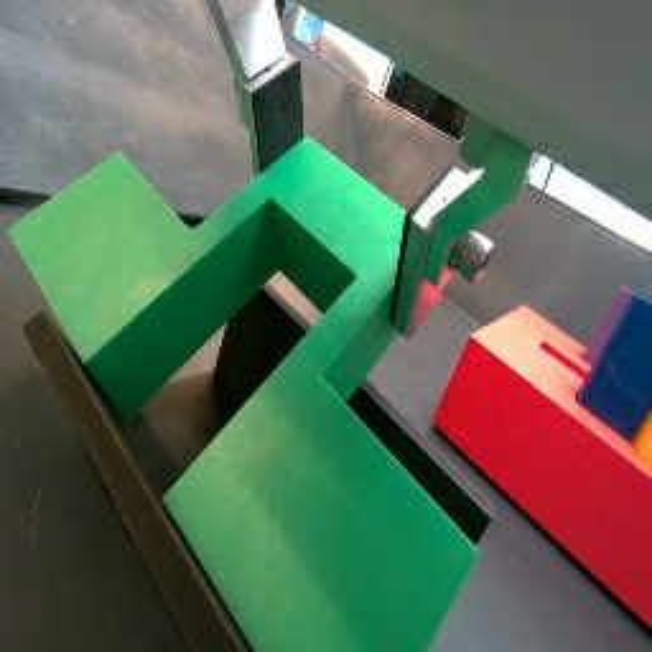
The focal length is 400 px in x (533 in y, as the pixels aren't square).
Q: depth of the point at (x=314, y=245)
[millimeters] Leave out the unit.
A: 138
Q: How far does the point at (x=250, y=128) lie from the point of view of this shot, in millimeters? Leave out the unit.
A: 148
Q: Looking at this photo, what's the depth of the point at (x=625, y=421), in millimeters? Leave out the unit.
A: 225
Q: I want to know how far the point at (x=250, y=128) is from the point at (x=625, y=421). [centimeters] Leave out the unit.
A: 23.5
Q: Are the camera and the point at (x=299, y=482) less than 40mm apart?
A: No
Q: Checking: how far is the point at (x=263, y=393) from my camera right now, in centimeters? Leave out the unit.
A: 10.9
